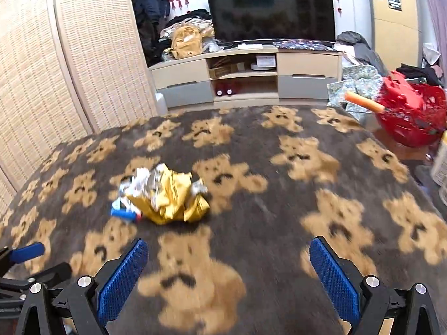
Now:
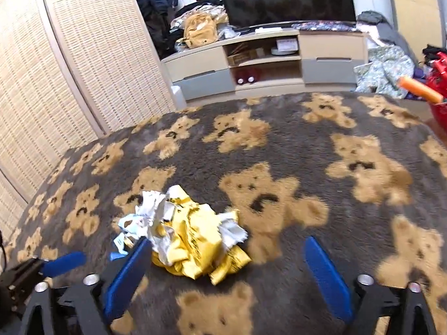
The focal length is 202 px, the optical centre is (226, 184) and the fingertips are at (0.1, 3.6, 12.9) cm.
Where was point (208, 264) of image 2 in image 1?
[181, 204]
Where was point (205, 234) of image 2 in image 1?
[181, 182]
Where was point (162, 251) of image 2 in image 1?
[152, 201]
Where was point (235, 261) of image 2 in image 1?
[199, 204]
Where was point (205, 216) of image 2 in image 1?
[183, 175]
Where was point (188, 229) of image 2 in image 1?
[171, 182]
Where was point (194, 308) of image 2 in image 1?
[170, 244]
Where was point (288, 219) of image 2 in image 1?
[238, 188]
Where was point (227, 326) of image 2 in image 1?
[193, 255]
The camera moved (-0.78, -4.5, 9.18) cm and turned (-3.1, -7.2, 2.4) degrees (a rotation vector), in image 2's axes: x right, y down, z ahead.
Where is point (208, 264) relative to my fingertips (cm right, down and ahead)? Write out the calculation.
In image 1: (181, 204)
Lens distortion: small
Without the rotation = (181, 204) rotated by (3.1, 7.2, -2.4) degrees = (208, 194)
Shift in y = 194 − 264 = -70 px
Pixels from centre = 194 − 184 = 10 px
Depth = (focal length × move down − pixels from centre × move ahead) ÷ shift = (202 × (-4.5) − 10 × 9.18) ÷ (-70) = (-909 − 91.8) ÷ (-70) = -1000.8 ÷ (-70) = 14.3 cm
Right of the camera ≈ -1.3 cm
Down from the camera ≈ 6.0 cm
From the fingertips = (right, down, depth) − fingertips = (-1.3, 6.0, 14.3) − (0.1, 3.6, 12.9) = (-1.4, 2.4, 1.4) cm
Would closing now pinch that exact spot? no
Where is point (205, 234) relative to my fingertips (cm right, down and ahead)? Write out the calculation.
In image 1: (181, 182)
Lens distortion: small
Without the rotation = (181, 182) rotated by (3.1, 7.2, -2.4) degrees = (207, 173)
Shift in y = 173 − 234 = -61 px
Pixels from centre = 173 − 184 = -11 px
Depth = (focal length × move down − pixels from centre × move ahead) ÷ shift = (202 × (-4.5) − (-11) × 9.18) ÷ (-61) = (-909 − (-100.98)) ÷ (-61) = -808.02 ÷ (-61) = 13.2 cm
Right of the camera = (x − centre x) × depth ÷ focal length = (205 − 226) × 13.2 ÷ 202 = -1.4 cm
Down from the camera = (y − centre y) × depth ÷ focal length = (234 − 184) × 13.2 ÷ 202 = 3.3 cm
From the fingertips = (right, down, depth) − fingertips = (-1.4, 3.3, 13.2) − (0.1, 3.6, 12.9) = (-1.5, -0.3, 0.3) cm
Would closing now pinch that exact spot? yes
